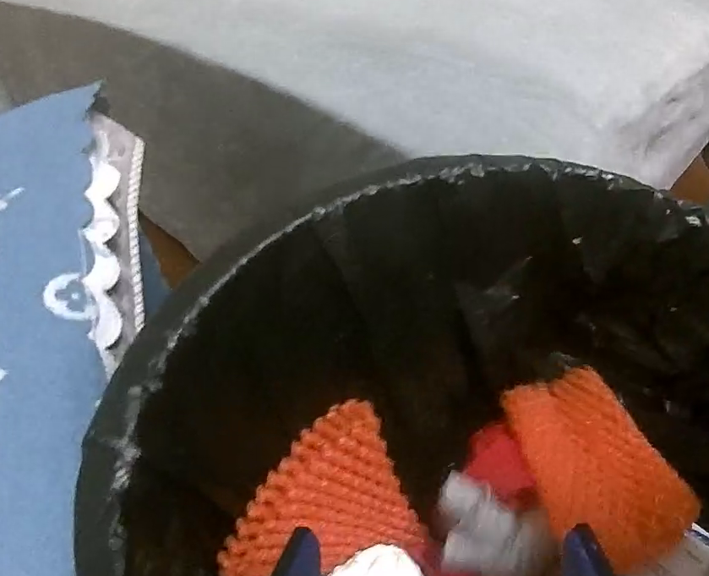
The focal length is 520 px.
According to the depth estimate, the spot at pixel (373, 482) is 0.237 metres from the camera.
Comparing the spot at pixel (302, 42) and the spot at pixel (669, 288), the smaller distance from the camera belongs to the spot at pixel (669, 288).
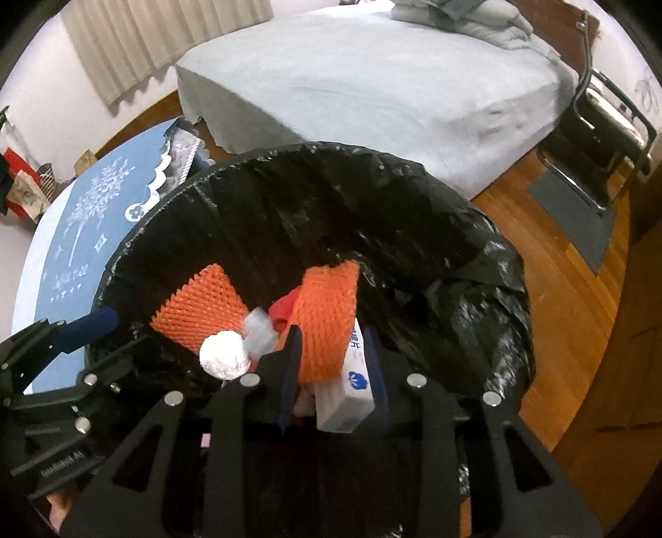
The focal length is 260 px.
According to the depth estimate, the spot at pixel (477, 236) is 0.134 metres from the camera.
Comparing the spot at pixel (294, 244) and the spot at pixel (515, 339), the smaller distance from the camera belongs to the spot at pixel (515, 339).
